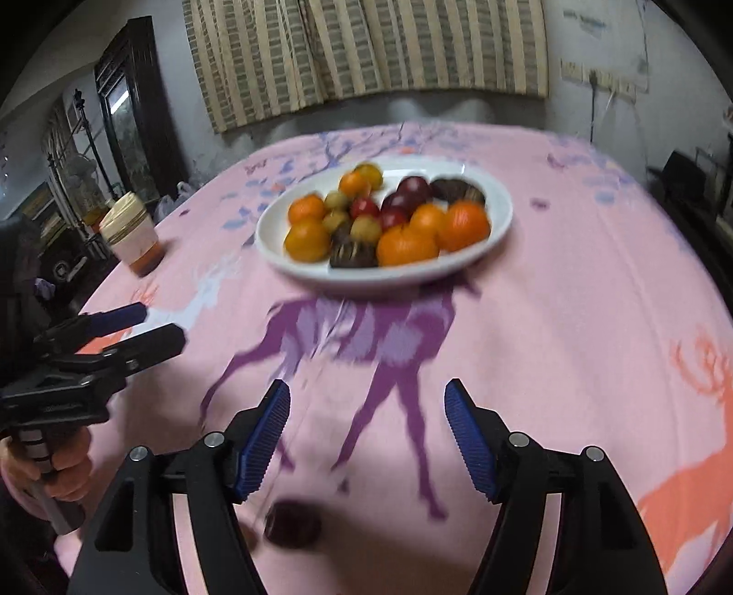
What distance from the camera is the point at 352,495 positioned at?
0.394 feet

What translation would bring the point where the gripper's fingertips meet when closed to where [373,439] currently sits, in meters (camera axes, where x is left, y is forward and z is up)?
(-0.001, 0.011, -0.032)

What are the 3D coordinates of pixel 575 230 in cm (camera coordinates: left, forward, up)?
(-21.2, 22.3, 8.3)

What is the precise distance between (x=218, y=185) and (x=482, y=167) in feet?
1.74

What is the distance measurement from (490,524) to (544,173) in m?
0.44

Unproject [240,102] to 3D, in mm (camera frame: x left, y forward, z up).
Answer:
(544, 861, 892)

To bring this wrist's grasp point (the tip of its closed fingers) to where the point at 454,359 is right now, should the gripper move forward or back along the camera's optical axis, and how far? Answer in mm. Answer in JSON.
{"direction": "forward", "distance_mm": 34}

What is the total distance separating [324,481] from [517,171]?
17.17 inches

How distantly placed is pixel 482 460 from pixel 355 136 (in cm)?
66.5

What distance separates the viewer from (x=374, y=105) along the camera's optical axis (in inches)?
34.23

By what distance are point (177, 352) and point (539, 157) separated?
0.56m

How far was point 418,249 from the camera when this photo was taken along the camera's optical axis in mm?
184

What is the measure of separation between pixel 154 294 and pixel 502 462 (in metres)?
0.38

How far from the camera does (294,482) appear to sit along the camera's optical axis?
0.423 feet

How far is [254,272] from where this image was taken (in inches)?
10.36

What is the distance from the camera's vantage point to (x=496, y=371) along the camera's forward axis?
15.1 cm

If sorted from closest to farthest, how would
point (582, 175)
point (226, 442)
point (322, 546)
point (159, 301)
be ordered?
point (226, 442) → point (322, 546) → point (159, 301) → point (582, 175)

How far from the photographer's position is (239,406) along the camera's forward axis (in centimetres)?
16.7

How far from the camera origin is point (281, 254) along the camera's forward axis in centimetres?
24.4

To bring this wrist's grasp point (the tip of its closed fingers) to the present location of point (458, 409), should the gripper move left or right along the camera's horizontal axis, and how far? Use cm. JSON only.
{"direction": "right", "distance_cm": 3.4}

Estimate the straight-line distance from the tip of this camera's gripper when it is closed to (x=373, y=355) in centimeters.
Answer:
4.7

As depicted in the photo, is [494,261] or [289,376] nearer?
[289,376]

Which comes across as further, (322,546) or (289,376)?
(289,376)

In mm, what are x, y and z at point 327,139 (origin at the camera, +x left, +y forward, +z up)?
(98, 581, 414)

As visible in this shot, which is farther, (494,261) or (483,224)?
(494,261)

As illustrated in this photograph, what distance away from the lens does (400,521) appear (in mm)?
107

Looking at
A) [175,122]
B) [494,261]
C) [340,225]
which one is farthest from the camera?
[175,122]
